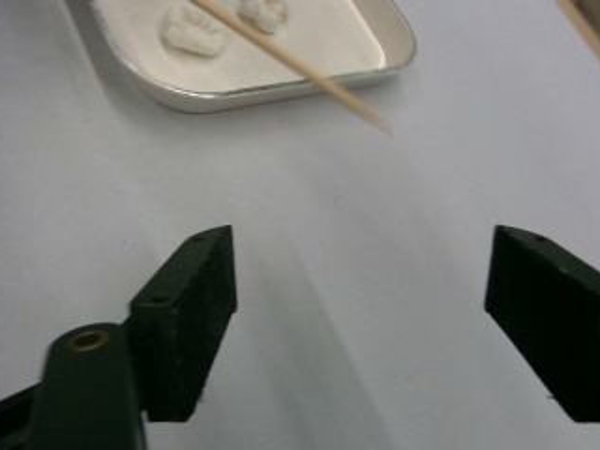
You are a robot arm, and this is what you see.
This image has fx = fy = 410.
[request] Depth of the tray at (274, 90) from the viewer?
1) 16.5 centimeters
2) 99.2 centimeters
3) 54.6 centimeters
4) 30.0 centimeters
[reply] 1)
[request] What distance is there between the tray at (274, 90) and the spot at (450, 235)?
1) 10.4 centimeters
2) 3.5 centimeters
3) 6.0 centimeters
[reply] 1)
[request] Checking: how far is the spot at (156, 349) from my camera right now?
1) 6.6 centimeters
2) 3.9 centimeters
[reply] 1)
[request] What depth would a depth sensor at the camera report for the spot at (434, 419)?
1) 14.9 centimeters
2) 5.5 centimeters
3) 9.1 centimeters
[reply] 1)
[request] Camera-to-spot at (150, 44) range?
1) 5.3 centimeters
2) 9.5 centimeters
3) 17.1 centimeters
4) 30.7 centimeters
[reply] 3)
[request] I want to know how far the spot at (450, 235) is from the camera.
1) 19.0 centimeters
2) 31.2 centimeters
[reply] 1)
[request] What is the depth value of the spot at (304, 104)?
1) 42.1 centimeters
2) 92.5 centimeters
3) 203.4 centimeters
4) 19.1 centimeters
[reply] 4)
